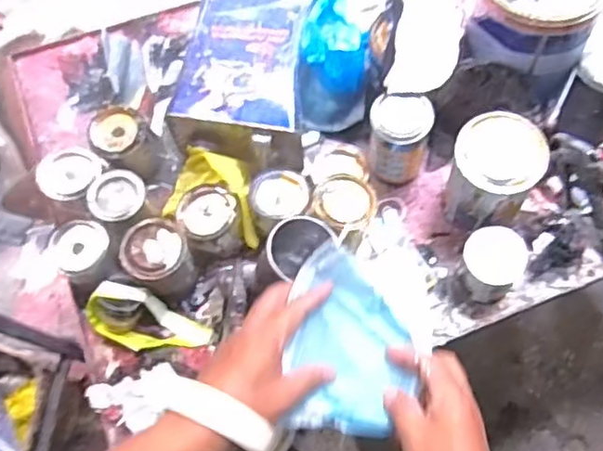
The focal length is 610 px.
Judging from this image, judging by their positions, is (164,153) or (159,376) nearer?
(159,376)

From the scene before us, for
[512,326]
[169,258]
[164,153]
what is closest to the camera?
[169,258]

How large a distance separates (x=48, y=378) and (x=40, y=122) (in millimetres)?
569

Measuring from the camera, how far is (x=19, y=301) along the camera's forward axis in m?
1.537

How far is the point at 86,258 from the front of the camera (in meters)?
0.781

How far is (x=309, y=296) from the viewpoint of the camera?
512 mm

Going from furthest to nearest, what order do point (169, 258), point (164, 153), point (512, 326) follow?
1. point (512, 326)
2. point (164, 153)
3. point (169, 258)

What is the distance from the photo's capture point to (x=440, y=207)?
817 mm

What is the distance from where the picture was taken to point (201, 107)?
76.6 centimetres

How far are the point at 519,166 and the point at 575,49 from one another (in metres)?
0.176

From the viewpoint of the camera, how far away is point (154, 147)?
2.799 feet

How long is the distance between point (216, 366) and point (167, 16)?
2.175 ft

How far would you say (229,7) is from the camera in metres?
0.816

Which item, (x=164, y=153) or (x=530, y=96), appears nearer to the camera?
(x=530, y=96)

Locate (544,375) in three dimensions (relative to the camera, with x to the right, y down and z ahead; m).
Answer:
(0.570, 0.352, 1.370)

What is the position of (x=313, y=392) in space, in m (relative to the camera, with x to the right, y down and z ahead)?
(0.011, 0.136, 0.497)

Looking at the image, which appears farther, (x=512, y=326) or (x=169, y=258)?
(x=512, y=326)

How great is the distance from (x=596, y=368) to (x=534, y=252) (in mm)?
788

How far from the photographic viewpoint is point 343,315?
1.742 feet

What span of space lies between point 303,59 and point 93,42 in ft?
1.158

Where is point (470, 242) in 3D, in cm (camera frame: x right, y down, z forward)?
(20.6, 2.1, 72.4)

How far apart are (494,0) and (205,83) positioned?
355 millimetres

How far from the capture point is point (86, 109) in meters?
0.913
